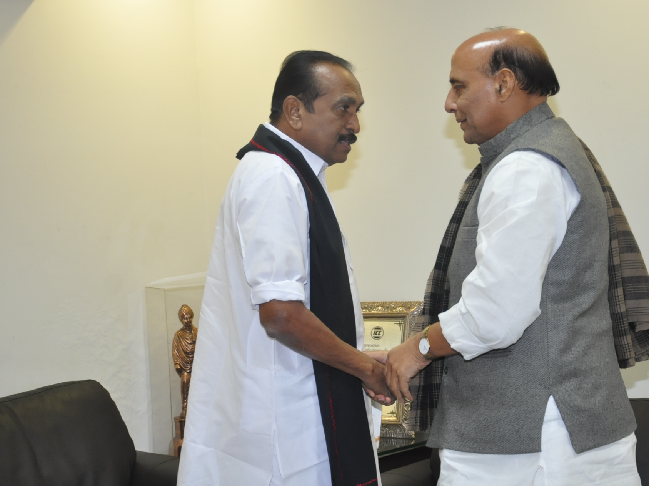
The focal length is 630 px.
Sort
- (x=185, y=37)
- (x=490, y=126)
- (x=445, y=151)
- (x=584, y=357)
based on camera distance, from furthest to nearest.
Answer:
(x=185, y=37)
(x=445, y=151)
(x=490, y=126)
(x=584, y=357)

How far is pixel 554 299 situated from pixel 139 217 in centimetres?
226

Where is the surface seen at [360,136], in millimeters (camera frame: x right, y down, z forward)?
(176, -516, 3069)

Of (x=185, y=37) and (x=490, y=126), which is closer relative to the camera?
(x=490, y=126)

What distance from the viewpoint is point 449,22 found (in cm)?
275

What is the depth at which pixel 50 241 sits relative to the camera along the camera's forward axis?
2748 millimetres

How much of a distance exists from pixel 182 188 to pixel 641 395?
236 centimetres

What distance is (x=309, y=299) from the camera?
1572 millimetres

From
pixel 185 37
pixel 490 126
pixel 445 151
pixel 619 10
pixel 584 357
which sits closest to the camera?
pixel 584 357

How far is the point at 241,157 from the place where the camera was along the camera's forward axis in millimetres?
1733

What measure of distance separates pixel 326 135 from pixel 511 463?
973mm

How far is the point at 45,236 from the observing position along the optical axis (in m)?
2.73

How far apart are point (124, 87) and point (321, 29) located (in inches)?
39.2

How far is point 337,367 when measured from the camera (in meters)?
1.54

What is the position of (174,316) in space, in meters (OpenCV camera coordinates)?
(-0.73, 0.36, 3.13)

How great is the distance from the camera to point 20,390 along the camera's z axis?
8.64 ft

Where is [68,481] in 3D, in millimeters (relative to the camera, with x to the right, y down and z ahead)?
(-816, 764, 2068)

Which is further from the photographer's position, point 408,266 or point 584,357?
point 408,266

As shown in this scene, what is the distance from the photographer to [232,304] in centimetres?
161

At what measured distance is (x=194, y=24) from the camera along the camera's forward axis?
353 cm

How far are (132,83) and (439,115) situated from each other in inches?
59.1

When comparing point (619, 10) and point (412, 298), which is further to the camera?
point (412, 298)

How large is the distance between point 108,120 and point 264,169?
1744 millimetres
